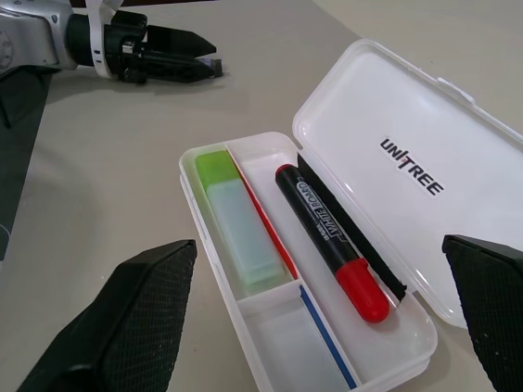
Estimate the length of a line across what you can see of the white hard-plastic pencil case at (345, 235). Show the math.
Real size ≈ 16.9 cm
Opposite edges: (228, 311), (510, 129)
Size in pixels = √((510 - 228)² + (311 - 129)²) = 336 px
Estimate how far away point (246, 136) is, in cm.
31.0
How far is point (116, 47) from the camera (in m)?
0.331
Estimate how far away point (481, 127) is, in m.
0.186
